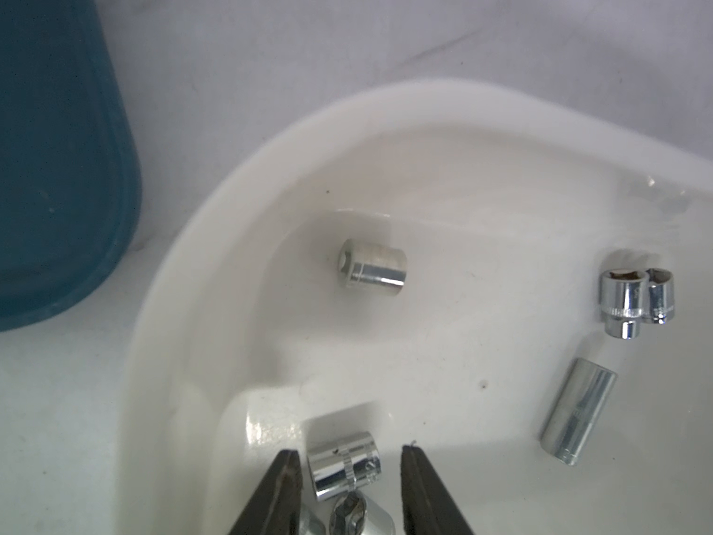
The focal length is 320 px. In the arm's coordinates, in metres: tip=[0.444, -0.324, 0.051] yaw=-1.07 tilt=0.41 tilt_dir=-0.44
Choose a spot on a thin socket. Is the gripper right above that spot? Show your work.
Thin socket: at (313, 533)
Spot straight below the gripper: (315, 407)
Gap right in the image ≈ -0.002 m
Gap up in the image ≈ -0.052 m
Image right, in the arm's axes = (cos(yaw), sin(yaw)) = (cos(-1.07), sin(-1.07)) = (0.480, -0.877)
Image up, in the arm's axes = (-sin(yaw), cos(yaw)) = (0.877, 0.480)
Move = gap right × image right + gap up × image up = -0.002 × (0.480, -0.877) + (-0.052) × (0.877, 0.480) = (-0.047, -0.023) m
Target = tip + move = (0.444, -0.324) + (-0.047, -0.023) = (0.397, -0.347) m
Length of the move = √((-0.047)² + (-0.023)²) = 0.052 m
Lined up (within 0.02 m)? 0.052 ≥ 0.02, so no
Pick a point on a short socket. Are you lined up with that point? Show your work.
Short socket: at (372, 268)
Spot straight below the gripper: (315, 407)
Gap right in the image ≈ 0.020 m
Gap up in the image ≈ 0.049 m
Image right, in the arm's axes = (cos(yaw), sin(yaw)) = (cos(-1.07), sin(-1.07)) = (0.480, -0.877)
Image up, in the arm's axes = (-sin(yaw), cos(yaw)) = (0.877, 0.480)
Move = gap right × image right + gap up × image up = 0.020 × (0.480, -0.877) + 0.049 × (0.877, 0.480) = (0.053, 0.006) m
Target = tip + move = (0.444, -0.324) + (0.053, 0.006) = (0.497, -0.318) m
Length of the move = √(0.053² + 0.006²) = 0.053 m
Lined up (within 0.02 m)? 0.053 ≥ 0.02, so no
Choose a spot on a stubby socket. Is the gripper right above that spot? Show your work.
Stubby socket: at (360, 533)
Spot straight below the gripper: (315, 407)
Gap right in the image ≈ 0.014 m
Gap up in the image ≈ -0.048 m
Image right, in the arm's axes = (cos(yaw), sin(yaw)) = (cos(-1.07), sin(-1.07)) = (0.480, -0.877)
Image up, in the arm's axes = (-sin(yaw), cos(yaw)) = (0.877, 0.480)
Move = gap right × image right + gap up × image up = 0.014 × (0.480, -0.877) + (-0.048) × (0.877, 0.480) = (-0.035, -0.035) m
Target = tip + move = (0.444, -0.324) + (-0.035, -0.035) = (0.409, -0.359) m
Length of the move = √((-0.035)² + (-0.035)²) = 0.049 m
Lined up (within 0.02 m)? 0.049 ≥ 0.02, so no
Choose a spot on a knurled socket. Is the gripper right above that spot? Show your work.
Knurled socket: at (344, 467)
Spot straight below the gripper: (315, 407)
Gap right in the image ≈ 0.009 m
Gap up in the image ≈ -0.022 m
Image right, in the arm's axes = (cos(yaw), sin(yaw)) = (cos(-1.07), sin(-1.07)) = (0.480, -0.877)
Image up, in the arm's axes = (-sin(yaw), cos(yaw)) = (0.877, 0.480)
Move = gap right × image right + gap up × image up = 0.009 × (0.480, -0.877) + (-0.022) × (0.877, 0.480) = (-0.015, -0.018) m
Target = tip + move = (0.444, -0.324) + (-0.015, -0.018) = (0.429, -0.342) m
Length of the move = √((-0.015)² + (-0.018)²) = 0.023 m
Lined up (within 0.02 m)? 0.023 ≥ 0.02, so no
